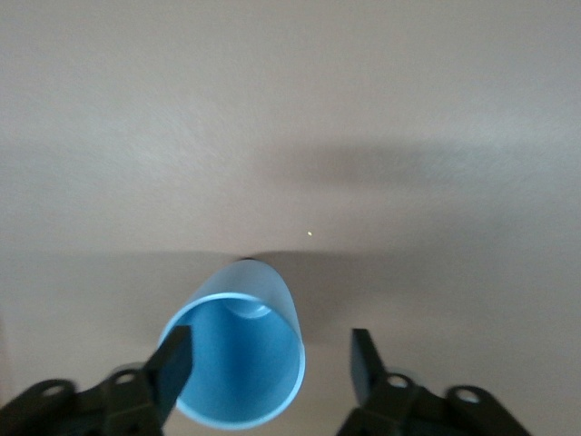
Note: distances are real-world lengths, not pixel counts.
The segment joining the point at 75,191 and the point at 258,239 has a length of 0.144 metres.
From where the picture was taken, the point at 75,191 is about 0.266 metres away.
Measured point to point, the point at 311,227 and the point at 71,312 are 0.208 metres apart.
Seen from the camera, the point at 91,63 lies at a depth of 0.250 metres.
